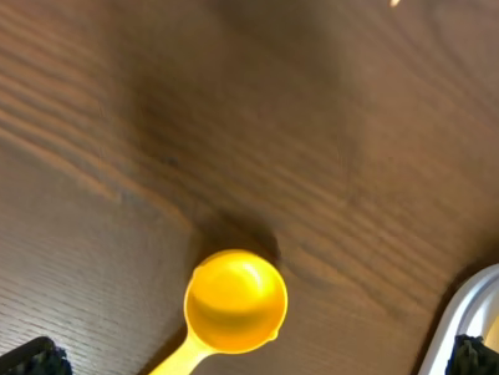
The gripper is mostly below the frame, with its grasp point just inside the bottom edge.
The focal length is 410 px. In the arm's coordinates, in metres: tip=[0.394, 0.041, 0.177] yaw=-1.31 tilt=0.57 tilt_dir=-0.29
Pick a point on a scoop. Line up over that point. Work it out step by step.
Scoop: pixel (237, 294)
Going straight down, the gripper lands at: (170, 278)
Gap right in the picture ≈ 0.045 m
Gap up in the picture ≈ -0.011 m
Picture right, in the arm's axes = (cos(yaw), sin(yaw)) = (cos(-1.31), sin(-1.31)) = (0.258, -0.966)
Picture up, in the arm's axes = (-sin(yaw), cos(yaw)) = (0.966, 0.258)
Move = gap right · picture right + gap up · picture up = 0.045 · (0.258, -0.966) + (-0.011) · (0.966, 0.258) = (0.001, -0.046) m
Goal = tip + move = (0.394, 0.041) + (0.001, -0.046) = (0.395, -0.005) m
Distance to move = √(0.001² + (-0.046)²) = 0.046 m
Lined up already (within 0.02 m)? 0.046 ≥ 0.02, so no
